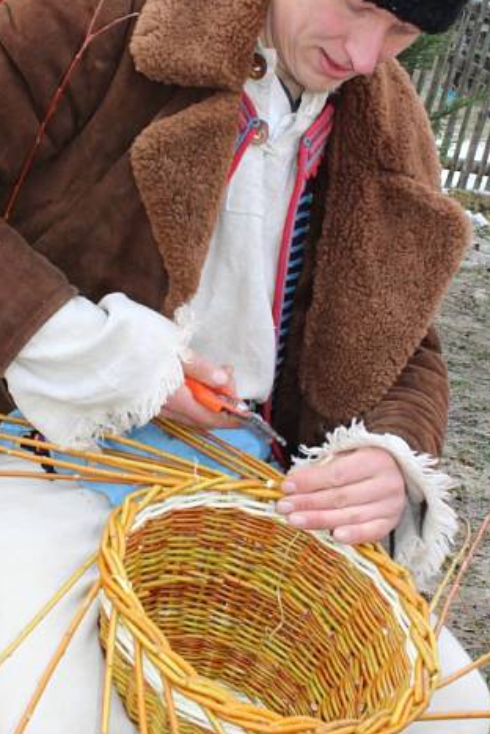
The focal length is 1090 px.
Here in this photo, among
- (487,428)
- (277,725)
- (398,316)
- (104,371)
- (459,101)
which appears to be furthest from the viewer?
(459,101)

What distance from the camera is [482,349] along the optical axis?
5.06m

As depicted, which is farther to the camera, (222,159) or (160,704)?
(222,159)

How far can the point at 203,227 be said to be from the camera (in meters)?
1.47

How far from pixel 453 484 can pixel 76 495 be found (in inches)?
19.6

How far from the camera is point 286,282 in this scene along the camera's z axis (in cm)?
168

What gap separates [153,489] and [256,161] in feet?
1.84

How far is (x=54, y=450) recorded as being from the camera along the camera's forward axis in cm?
135

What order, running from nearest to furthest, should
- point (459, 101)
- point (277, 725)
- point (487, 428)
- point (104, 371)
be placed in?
point (277, 725), point (104, 371), point (487, 428), point (459, 101)

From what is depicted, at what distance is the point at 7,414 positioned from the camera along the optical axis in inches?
59.2

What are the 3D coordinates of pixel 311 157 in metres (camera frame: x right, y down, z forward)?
(0.10, -0.31, 1.62)

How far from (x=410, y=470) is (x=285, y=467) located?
39cm

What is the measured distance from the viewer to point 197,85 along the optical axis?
4.75 ft

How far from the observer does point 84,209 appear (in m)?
1.48

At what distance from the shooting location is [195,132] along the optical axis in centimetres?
144

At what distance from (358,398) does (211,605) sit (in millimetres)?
400

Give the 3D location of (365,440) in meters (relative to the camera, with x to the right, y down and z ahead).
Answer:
(0.15, 0.09, 1.38)

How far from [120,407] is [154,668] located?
420mm

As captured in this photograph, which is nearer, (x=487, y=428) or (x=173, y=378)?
(x=173, y=378)

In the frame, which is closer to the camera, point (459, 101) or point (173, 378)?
point (173, 378)

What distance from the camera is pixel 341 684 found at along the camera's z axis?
1.32 metres

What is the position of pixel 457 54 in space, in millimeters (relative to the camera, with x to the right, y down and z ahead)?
(1639, -2406, 8360)

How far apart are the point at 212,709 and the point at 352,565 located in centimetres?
38
